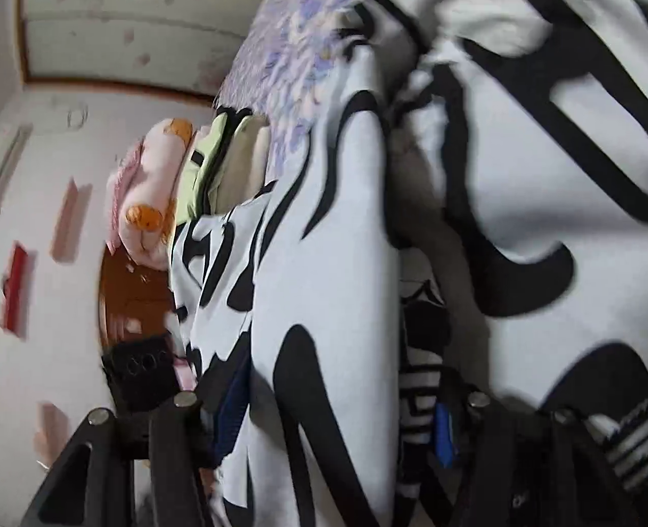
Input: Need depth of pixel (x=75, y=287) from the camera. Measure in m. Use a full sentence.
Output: From the lens, pixel (x=75, y=287) is about 1.338 meters away.
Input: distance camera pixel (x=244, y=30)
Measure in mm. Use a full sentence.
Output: Pixel (x=244, y=30) has a depth from the camera of 1586 millimeters.
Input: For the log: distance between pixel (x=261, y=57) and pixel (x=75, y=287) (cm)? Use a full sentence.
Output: From pixel (x=261, y=57) to pixel (x=75, y=287) it is 156.3 centimeters.
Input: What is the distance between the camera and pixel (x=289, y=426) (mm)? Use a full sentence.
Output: Pixel (x=289, y=426) lies at roughly 94 millimeters from the camera.
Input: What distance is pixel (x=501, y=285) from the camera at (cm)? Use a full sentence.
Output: The camera is separated from pixel (x=501, y=285) by 9.7 centimeters.
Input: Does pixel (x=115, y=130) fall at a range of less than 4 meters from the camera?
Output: Yes.
